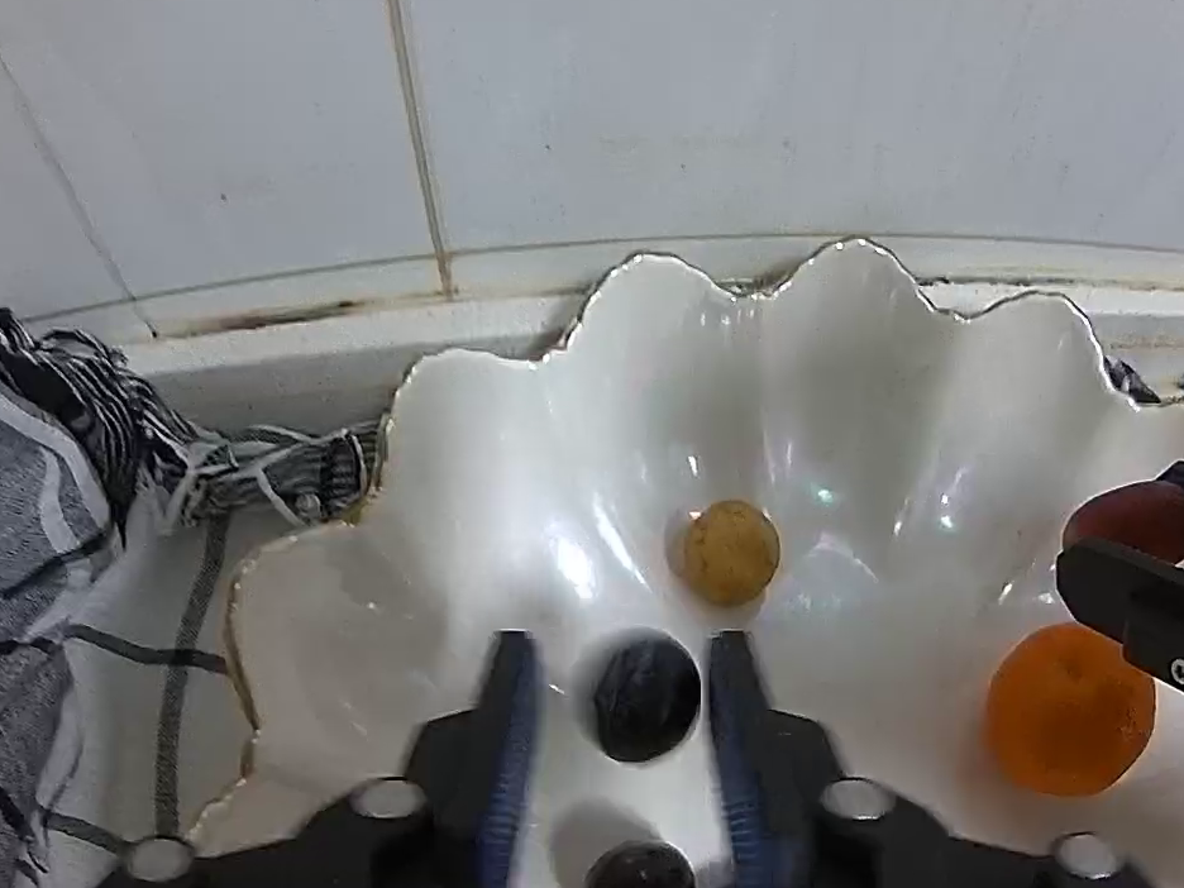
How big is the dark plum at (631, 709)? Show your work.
Physical size ≈ 1.9 cm
Edges: (598, 744), (688, 653)
Apparent size = √((688 - 598)² + (744 - 653)²) = 128 px
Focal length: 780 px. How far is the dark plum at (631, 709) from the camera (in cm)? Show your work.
Depth = focal length · physical size / apparent size = 780 · 1.9 / 128 = 11.6 cm
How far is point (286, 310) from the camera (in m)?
0.226
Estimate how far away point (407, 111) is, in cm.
17.8
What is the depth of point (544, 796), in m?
0.178
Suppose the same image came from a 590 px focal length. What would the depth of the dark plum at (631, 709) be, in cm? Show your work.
Depth = focal length · physical size / apparent size = 590 · 1.9 / 128 = 8.8 cm
